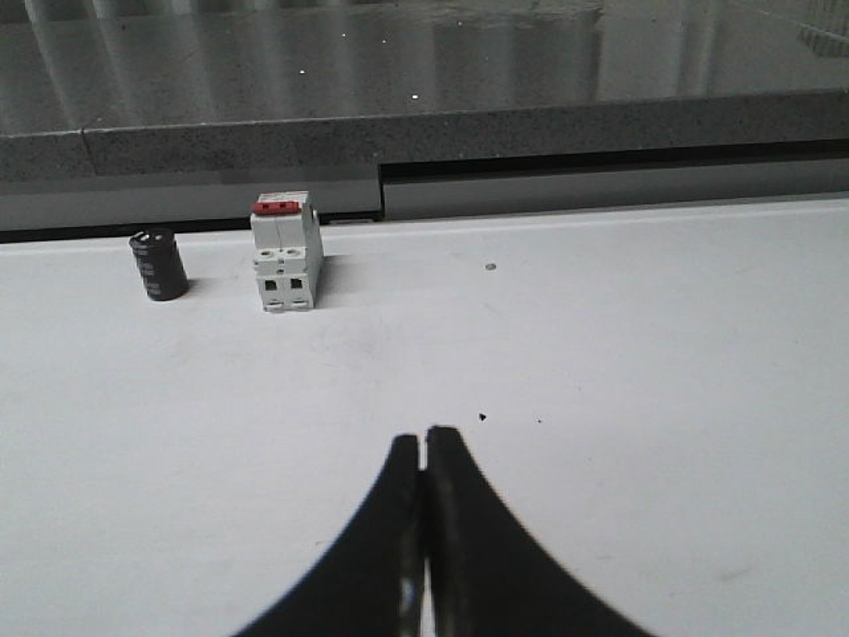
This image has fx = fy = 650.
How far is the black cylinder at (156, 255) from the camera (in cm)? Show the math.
True size: about 5.2 cm
Edges: (148, 230), (171, 299)
Size in pixels = sqrt((171 - 148)^2 + (299 - 230)^2) = 73 px
Distance = focal length * true size / size in pixels = 650 * 5.2 / 73 = 46.3 cm
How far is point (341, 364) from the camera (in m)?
0.404
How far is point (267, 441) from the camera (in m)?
0.351
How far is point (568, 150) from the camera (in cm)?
53.0
